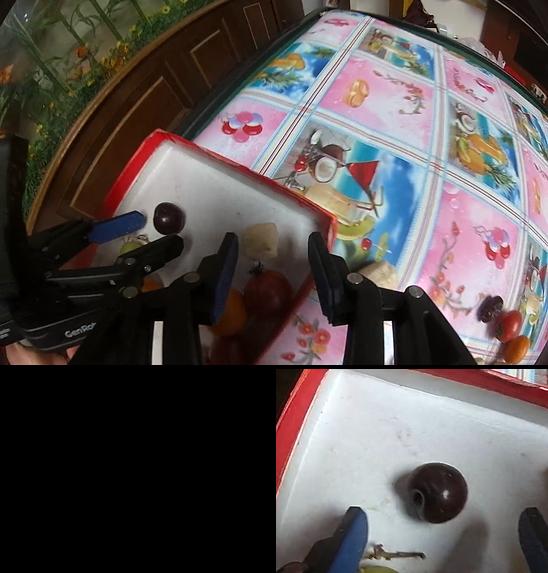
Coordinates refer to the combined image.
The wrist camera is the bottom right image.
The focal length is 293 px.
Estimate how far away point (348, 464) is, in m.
0.142
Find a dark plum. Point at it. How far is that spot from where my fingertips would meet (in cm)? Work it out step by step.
Where the fingertips would meet: at (443, 511), depth ≈ 13.1 cm
Dark plum: at (438, 492), depth ≈ 12.2 cm
Ahead = object depth − fingertip depth = 12.2 − 13.1 = -0.9 cm
Right of the fingertips ≈ -0.2 cm
Down from the fingertips ≈ -1.1 cm
Straight-line distance = √(ahead² + right² + down²) = √((-0.9)² + (-0.2)² + (-1.1)²) = 1.4 cm
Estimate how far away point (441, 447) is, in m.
0.157
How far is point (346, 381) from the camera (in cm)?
16.1
